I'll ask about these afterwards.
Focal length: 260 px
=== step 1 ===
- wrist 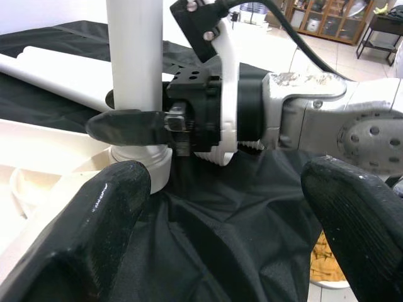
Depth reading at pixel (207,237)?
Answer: Roughly 7 inches from the viewpoint.
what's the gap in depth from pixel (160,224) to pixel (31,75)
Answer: 5 inches more distance.
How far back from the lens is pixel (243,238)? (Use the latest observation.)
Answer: Around 8 inches.
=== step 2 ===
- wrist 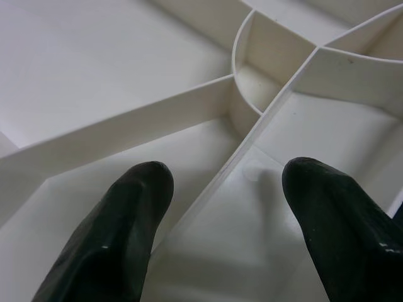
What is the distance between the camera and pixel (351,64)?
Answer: Estimated at 4 inches.
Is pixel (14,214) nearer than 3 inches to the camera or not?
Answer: no
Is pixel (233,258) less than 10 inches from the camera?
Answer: yes
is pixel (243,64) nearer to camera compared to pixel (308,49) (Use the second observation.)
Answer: no
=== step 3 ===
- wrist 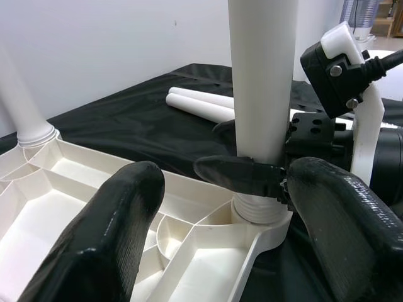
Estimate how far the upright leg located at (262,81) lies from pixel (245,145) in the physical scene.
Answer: Estimated: 2 inches.
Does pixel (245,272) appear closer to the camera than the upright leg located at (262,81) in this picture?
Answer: no
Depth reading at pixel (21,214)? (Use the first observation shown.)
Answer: I'd say 7 inches.
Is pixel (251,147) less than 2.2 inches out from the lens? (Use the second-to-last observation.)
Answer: no
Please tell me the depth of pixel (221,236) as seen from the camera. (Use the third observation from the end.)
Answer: It's 7 inches away.
